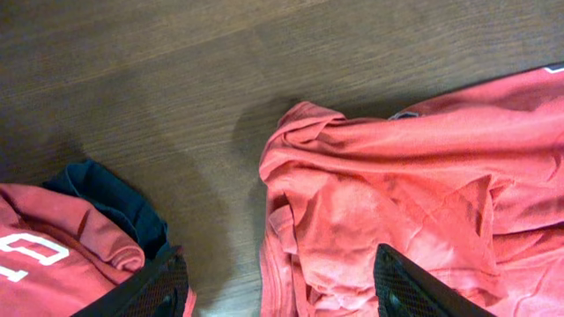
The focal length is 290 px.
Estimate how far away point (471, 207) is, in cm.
26.0
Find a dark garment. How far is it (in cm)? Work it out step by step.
Pixel: (85, 180)
Edges: (63, 169), (167, 242)
Size in the image = √((167 - 63)² + (242 - 169)²) = 127 px
Physical size ≈ 11.2 cm
Distance from the camera = focal length · physical size / size in the image = 290 · 11.2 / 127 = 25.6 cm
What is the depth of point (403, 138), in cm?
25.1
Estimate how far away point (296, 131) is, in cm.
25.0
